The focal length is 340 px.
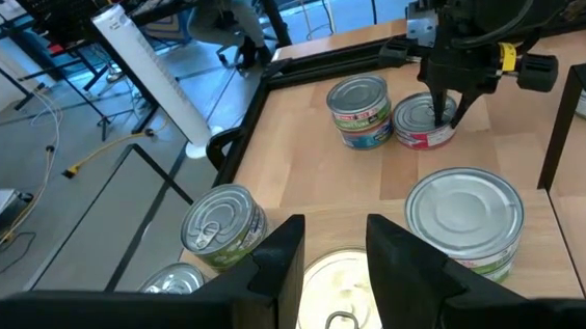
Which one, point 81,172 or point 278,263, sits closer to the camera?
point 278,263

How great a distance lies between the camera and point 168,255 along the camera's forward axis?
170.1 centimetres

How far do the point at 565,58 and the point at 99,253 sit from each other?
7.075 ft

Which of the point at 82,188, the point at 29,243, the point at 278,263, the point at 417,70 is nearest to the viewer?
the point at 278,263

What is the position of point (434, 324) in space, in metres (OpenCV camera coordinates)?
(0.027, 0.030, 0.061)

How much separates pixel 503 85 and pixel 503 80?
0.011 metres

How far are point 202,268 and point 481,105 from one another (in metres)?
0.432

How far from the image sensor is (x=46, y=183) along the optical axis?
8.903ft

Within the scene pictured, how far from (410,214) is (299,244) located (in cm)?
20.8

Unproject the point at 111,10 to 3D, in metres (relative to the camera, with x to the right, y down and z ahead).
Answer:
(-0.892, -0.757, 1.699)

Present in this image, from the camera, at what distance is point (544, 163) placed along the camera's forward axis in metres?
0.284

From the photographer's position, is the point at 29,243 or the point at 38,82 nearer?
the point at 29,243

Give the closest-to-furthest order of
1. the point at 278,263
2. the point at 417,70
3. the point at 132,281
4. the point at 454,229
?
the point at 278,263, the point at 454,229, the point at 417,70, the point at 132,281

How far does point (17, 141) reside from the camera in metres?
3.569

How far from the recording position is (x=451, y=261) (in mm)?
69

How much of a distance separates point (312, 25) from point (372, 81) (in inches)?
102.25

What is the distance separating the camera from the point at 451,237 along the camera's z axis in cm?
24.3

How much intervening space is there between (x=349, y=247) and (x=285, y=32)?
7.394 ft

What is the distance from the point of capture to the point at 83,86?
12.342 ft

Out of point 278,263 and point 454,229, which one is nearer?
point 278,263

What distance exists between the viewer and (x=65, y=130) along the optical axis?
3.329 m

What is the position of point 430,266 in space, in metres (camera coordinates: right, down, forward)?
(0.028, 0.021, 0.067)

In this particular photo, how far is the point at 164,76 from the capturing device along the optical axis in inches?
77.56
